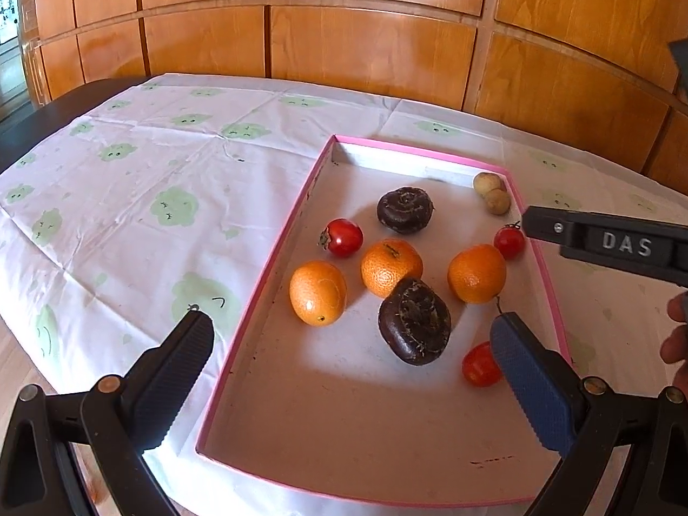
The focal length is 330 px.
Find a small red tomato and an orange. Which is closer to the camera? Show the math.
Small red tomato: pixel (343, 237), depth ≈ 22.8 cm
Orange: pixel (391, 261), depth ≈ 19.6 cm
Compare the depths: 19.6 < 22.8
Closer to the camera: orange
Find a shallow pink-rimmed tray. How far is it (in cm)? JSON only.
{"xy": [313, 410], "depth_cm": 15.3}
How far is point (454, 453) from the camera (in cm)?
13.6
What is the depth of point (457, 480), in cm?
12.4
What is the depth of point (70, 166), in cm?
33.0
